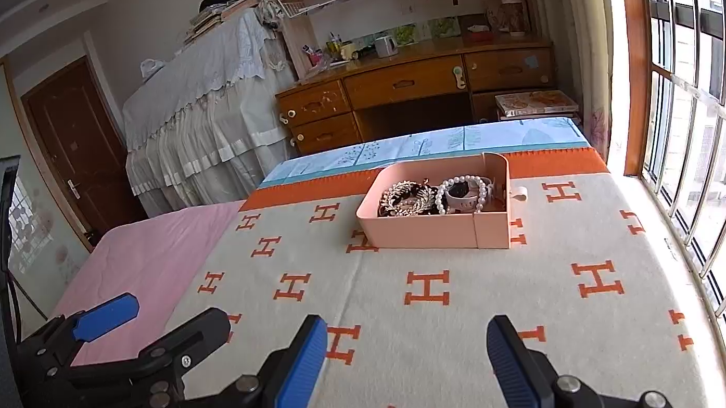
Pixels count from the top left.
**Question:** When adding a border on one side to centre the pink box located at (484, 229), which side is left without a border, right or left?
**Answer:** Left

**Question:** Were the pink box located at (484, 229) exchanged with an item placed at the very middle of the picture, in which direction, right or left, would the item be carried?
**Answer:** Right

